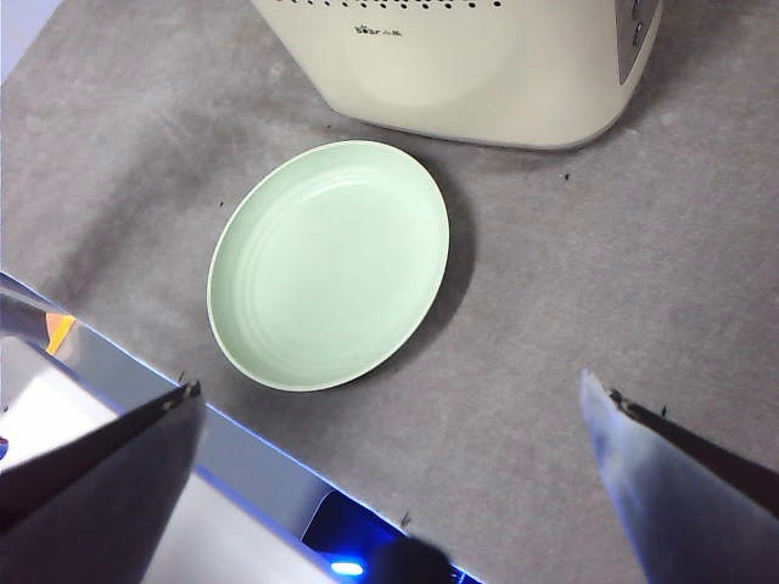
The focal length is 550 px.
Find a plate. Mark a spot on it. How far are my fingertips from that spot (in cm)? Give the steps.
Where the fingertips would meet: pixel (398, 396), depth ≈ 13.4 cm
Plate: pixel (330, 260), depth ≈ 42.4 cm
Ahead = object depth - fingertip depth = 42.4 - 13.4 = 29.0 cm
Right of the fingertips ≈ -5.3 cm
Down from the fingertips ≈ -4.9 cm
Total distance = √(ahead² + right² + down²) = √(29.0² + (-5.3)² + (-4.9)²) = 29.9 cm
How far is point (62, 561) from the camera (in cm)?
8.1
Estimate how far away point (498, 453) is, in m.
0.33
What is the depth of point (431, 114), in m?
0.39
